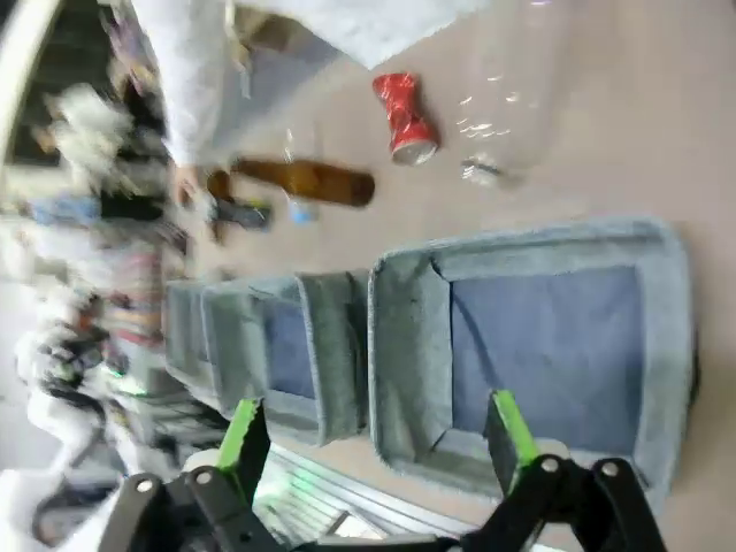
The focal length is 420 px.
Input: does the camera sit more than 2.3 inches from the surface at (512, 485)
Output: Yes.
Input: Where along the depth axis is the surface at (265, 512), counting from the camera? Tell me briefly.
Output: The camera is 35.1 inches from the surface at (265, 512).
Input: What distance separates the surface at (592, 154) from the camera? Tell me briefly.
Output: Somewhere near 13.0 inches.
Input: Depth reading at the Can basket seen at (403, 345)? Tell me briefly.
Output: Somewhere near 17.3 inches.
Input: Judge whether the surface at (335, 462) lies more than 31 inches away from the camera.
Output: No.
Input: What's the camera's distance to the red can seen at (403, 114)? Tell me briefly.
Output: 17.8 inches.
